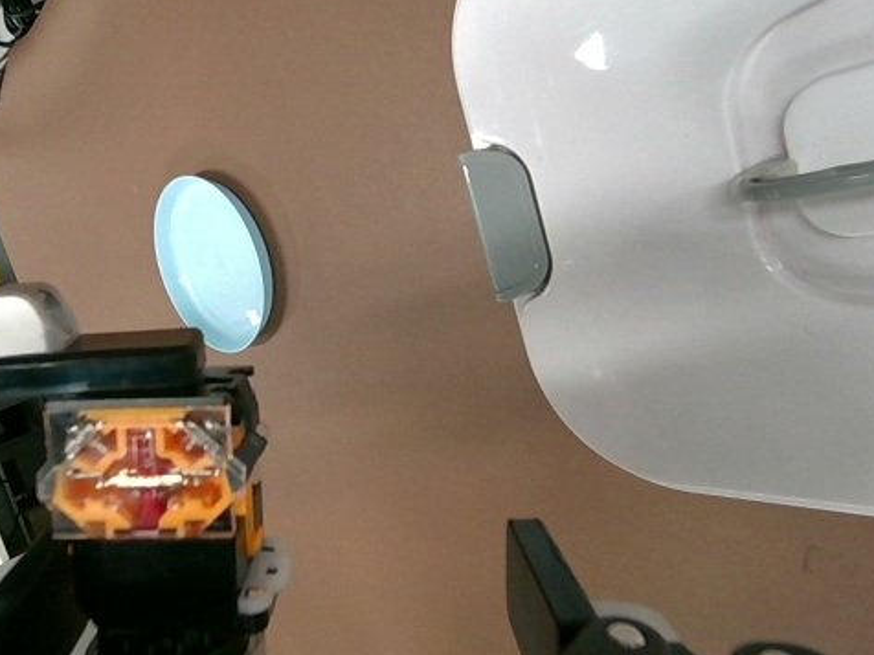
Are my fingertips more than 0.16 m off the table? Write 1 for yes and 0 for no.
1
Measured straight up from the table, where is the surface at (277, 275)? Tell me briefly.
Its height is 0.000 m.
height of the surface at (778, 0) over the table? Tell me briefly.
It's 0.153 m up.
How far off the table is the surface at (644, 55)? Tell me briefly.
Its height is 0.154 m.
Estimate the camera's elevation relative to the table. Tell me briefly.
The camera is at 0.405 m.
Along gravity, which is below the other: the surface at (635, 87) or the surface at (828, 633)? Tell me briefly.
It's the surface at (828, 633).
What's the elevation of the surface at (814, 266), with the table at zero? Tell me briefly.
It's 0.153 m up.
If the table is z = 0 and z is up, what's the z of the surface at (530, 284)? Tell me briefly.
It's 0.156 m up.
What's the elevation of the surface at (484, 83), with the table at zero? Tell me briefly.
Its height is 0.155 m.
